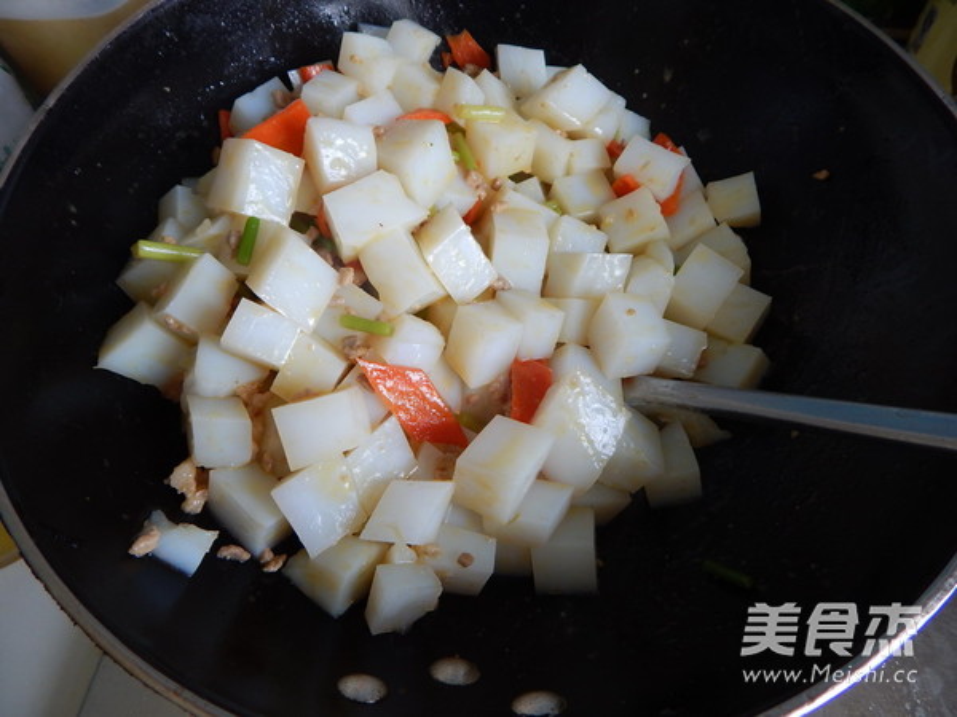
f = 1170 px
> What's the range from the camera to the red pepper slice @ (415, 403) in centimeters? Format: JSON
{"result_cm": 26.5}
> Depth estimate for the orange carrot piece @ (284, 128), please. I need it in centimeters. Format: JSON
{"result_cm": 28.1}
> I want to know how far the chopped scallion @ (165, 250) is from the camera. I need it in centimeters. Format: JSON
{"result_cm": 26.3}
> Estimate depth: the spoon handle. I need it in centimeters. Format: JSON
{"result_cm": 23.9}
